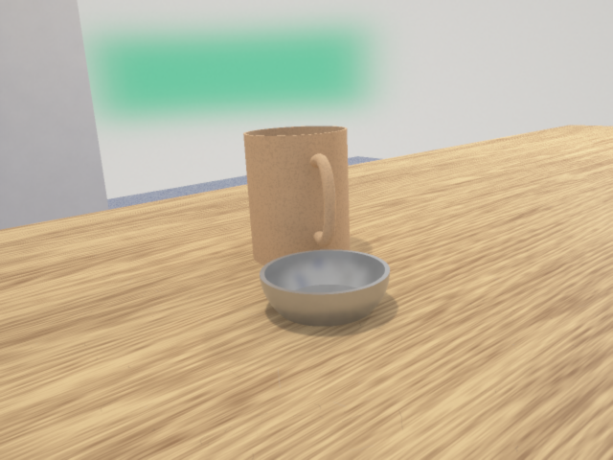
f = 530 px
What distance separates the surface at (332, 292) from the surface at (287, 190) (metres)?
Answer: 0.137
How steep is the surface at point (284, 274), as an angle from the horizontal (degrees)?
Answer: 70
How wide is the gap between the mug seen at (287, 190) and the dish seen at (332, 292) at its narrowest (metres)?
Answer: 0.013
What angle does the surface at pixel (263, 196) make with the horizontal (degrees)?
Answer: 90
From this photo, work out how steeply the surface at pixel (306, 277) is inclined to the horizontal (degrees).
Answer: 60
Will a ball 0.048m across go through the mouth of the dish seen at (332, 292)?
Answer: Yes
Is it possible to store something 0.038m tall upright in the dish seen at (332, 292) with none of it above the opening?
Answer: No
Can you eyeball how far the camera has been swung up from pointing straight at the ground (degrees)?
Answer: 74
